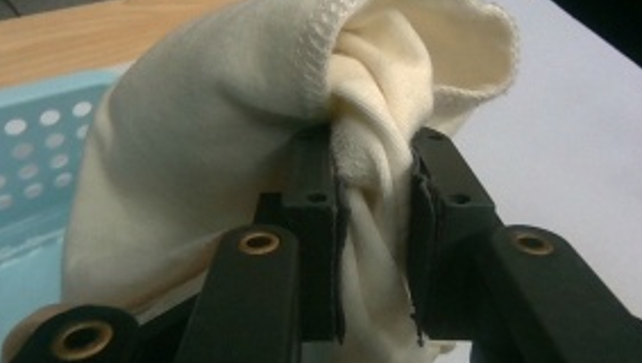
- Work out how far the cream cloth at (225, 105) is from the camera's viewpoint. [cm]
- Maybe 10.3 cm.
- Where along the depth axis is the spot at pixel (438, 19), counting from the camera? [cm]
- Estimated at 10.8 cm.
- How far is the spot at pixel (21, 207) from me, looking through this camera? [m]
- 0.262 m.
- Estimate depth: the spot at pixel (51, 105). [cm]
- Looks like 23.0 cm.
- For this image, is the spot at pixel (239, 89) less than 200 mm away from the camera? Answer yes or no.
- Yes
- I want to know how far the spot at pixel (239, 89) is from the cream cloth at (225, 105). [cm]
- Around 0.6 cm, point to point.
